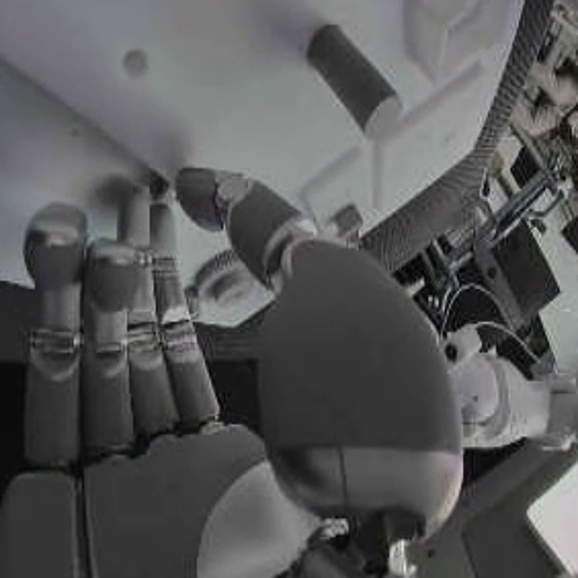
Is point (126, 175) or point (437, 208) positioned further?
point (437, 208)

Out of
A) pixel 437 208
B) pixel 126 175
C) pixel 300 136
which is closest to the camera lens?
pixel 126 175

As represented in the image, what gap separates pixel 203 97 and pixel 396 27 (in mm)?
109

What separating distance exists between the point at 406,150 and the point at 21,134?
255 mm

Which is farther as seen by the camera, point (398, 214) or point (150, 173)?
point (398, 214)

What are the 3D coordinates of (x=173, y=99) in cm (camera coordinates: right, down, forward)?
(-3.9, -5.5, 8.2)

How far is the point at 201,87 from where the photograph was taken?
0.085 meters

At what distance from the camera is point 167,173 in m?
0.106

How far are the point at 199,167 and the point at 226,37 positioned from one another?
0.051 m

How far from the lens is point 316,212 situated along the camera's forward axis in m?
0.219

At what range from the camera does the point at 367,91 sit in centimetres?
8.1

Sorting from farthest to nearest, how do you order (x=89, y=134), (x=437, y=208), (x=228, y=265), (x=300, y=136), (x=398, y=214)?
(x=437, y=208)
(x=398, y=214)
(x=228, y=265)
(x=300, y=136)
(x=89, y=134)

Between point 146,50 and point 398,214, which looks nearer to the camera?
point 146,50

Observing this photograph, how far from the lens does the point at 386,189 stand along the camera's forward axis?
26.3cm

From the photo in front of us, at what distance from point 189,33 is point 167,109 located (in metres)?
0.025

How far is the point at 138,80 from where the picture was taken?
69 millimetres

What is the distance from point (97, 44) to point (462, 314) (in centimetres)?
144.2

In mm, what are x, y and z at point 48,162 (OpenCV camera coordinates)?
(-98, -42, 79)

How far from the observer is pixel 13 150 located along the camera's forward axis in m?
0.064

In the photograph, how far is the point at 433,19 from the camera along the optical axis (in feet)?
0.344

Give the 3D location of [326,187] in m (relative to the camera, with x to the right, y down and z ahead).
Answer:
(0.029, -0.058, 0.195)

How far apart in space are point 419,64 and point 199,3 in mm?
136

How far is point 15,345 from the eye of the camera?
15.6 cm
